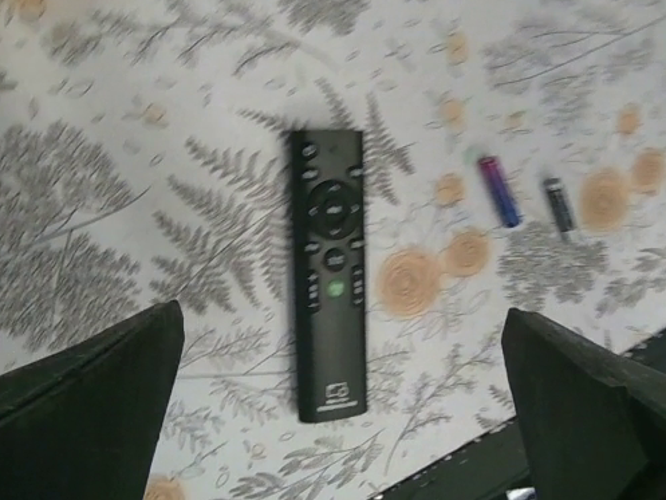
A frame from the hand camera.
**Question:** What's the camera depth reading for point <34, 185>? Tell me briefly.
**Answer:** About 25.3 cm from the camera.

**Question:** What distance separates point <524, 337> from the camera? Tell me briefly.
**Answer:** It's 13.3 cm away.

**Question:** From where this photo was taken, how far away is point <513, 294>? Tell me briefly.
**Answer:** Roughly 35.1 cm.

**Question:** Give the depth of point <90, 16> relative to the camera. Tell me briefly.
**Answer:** 25.0 cm from the camera.

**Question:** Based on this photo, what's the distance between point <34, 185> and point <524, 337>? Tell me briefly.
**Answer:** Estimated: 21.7 cm.

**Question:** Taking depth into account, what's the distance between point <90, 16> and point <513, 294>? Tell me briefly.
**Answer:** approx 27.0 cm

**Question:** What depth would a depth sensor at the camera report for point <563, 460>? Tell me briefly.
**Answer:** About 10.8 cm from the camera.

